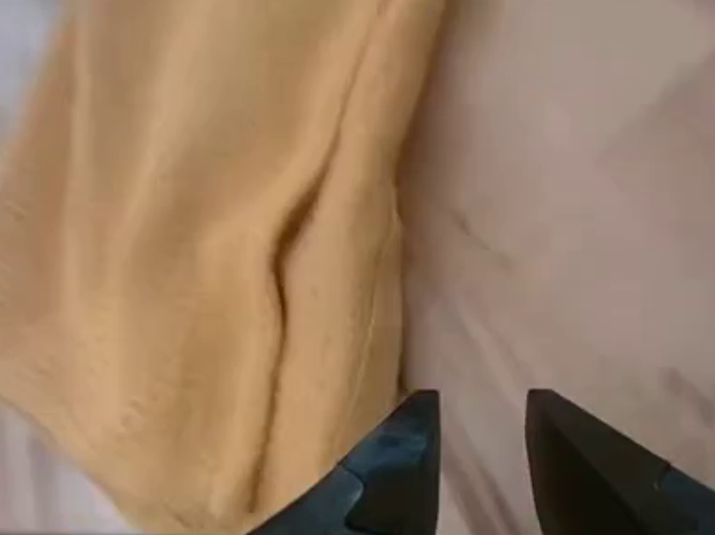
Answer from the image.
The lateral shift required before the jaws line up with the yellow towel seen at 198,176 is 8.6 cm left.
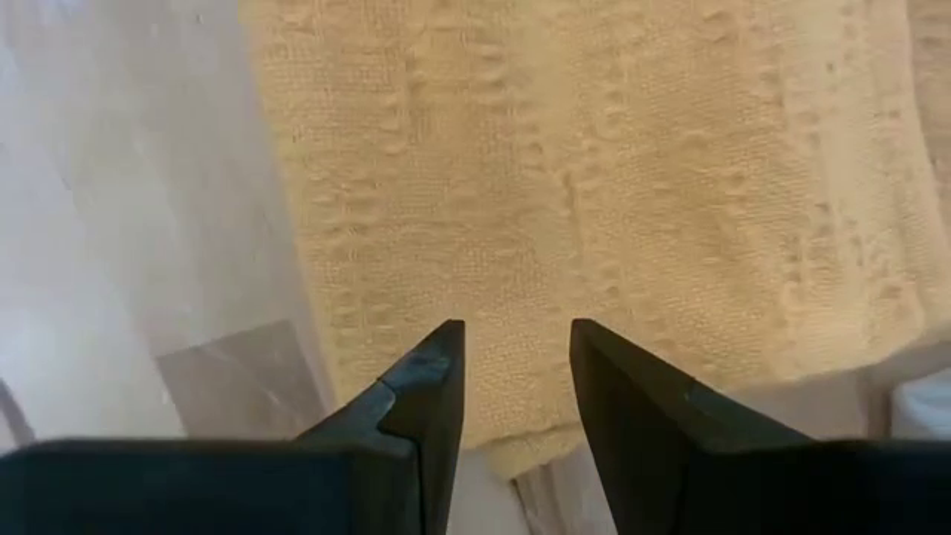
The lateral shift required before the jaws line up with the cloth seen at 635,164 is 3.5 cm right.
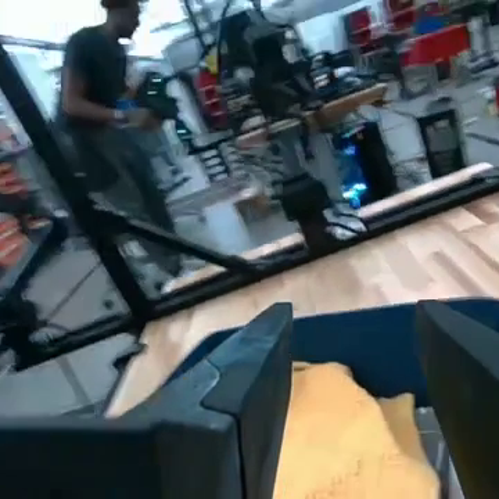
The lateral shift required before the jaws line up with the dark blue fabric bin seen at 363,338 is 3.0 cm right.
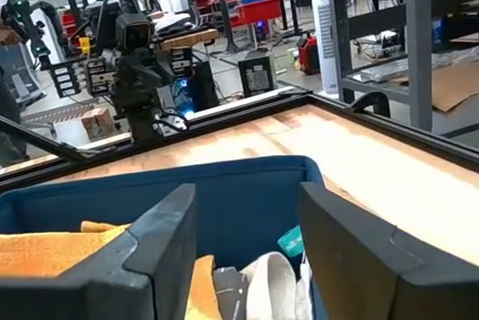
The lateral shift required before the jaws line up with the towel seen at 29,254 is 15.1 cm left.
